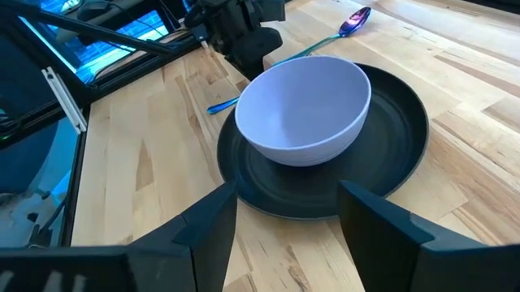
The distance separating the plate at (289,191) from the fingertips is 21 centimetres.
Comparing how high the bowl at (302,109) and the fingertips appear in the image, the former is higher.
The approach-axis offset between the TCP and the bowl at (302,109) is 26 centimetres.
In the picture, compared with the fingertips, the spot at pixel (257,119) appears higher.
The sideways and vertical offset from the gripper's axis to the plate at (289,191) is 2 centimetres right and 10 centimetres down.
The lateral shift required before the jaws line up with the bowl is 4 centimetres right.
